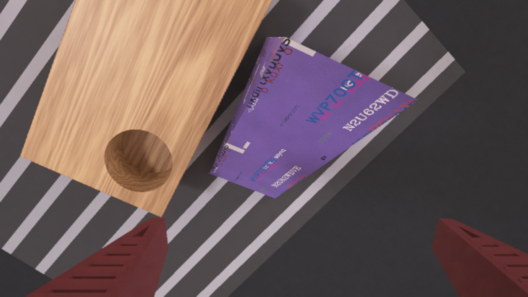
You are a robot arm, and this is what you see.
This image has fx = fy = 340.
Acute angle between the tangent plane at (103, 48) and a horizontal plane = 0 degrees
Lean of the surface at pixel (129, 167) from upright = 1 degree
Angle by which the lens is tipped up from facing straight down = 18 degrees
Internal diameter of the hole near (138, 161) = 4.4 cm
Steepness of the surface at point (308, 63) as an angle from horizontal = 47 degrees
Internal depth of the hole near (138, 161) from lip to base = 3.5 cm
